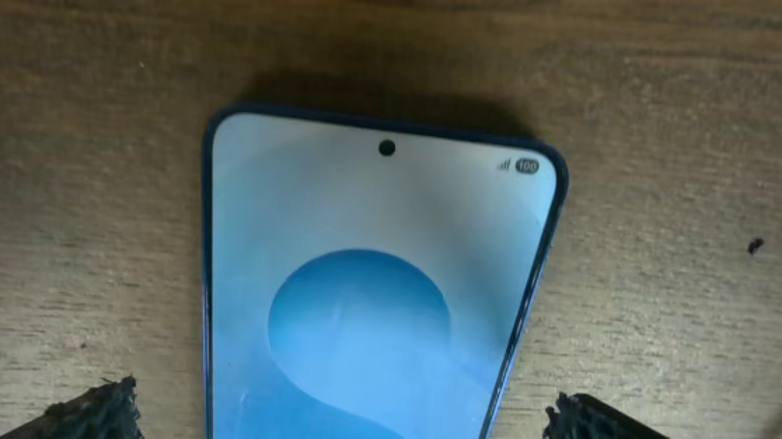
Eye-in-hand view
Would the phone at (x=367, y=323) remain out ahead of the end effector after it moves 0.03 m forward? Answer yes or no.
No
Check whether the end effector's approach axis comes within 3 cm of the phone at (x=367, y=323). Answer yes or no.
Yes
